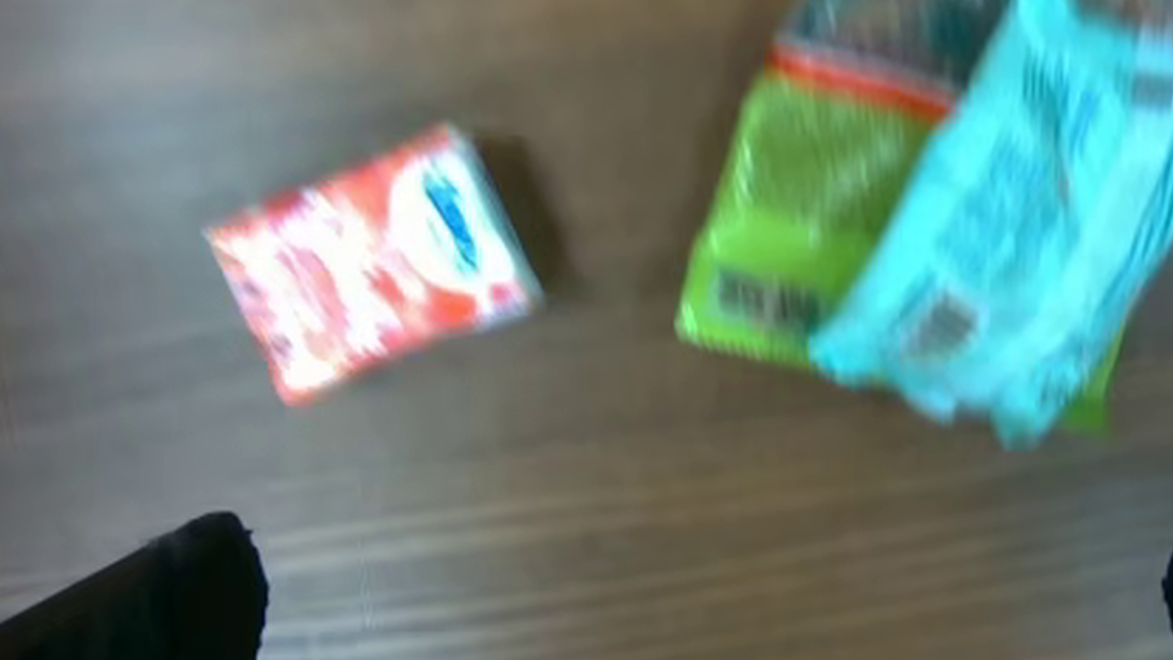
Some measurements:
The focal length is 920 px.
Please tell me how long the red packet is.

0.073 m

